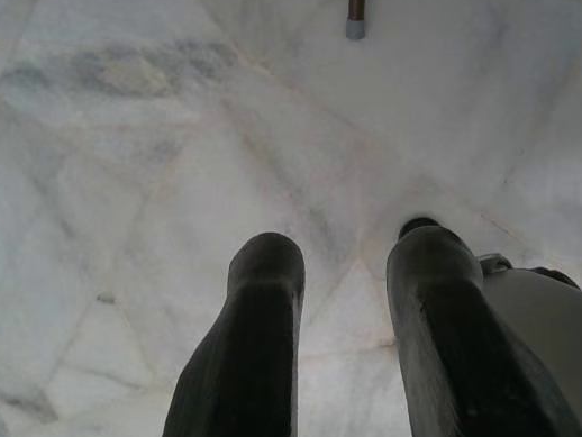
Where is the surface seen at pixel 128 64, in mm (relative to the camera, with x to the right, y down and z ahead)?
(-223, -211, 649)

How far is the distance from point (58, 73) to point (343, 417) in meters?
0.629

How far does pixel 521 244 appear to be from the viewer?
55.4 cm

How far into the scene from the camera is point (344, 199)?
595mm

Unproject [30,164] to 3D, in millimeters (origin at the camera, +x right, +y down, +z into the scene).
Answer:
(-384, -79, 698)

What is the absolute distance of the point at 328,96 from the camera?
0.590m

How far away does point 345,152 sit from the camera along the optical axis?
1.938 ft

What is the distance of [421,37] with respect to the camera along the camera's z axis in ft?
1.843

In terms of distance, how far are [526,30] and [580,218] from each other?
23.5cm

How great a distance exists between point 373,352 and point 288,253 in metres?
0.549

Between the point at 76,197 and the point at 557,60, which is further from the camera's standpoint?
the point at 76,197

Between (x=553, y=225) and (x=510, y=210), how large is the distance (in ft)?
0.178

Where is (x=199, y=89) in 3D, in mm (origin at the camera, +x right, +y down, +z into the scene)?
(-122, -173, 627)

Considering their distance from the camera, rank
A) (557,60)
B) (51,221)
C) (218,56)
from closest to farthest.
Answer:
(557,60), (218,56), (51,221)

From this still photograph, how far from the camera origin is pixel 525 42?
1.768 feet

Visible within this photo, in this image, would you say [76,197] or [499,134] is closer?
[499,134]

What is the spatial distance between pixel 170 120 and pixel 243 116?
0.105m

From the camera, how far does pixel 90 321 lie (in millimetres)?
697

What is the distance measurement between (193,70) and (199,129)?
7.9 cm

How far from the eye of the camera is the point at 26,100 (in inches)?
27.21

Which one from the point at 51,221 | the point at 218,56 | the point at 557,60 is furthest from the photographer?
the point at 51,221

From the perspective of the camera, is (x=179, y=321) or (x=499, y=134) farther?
(x=179, y=321)

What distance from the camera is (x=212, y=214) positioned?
0.637m
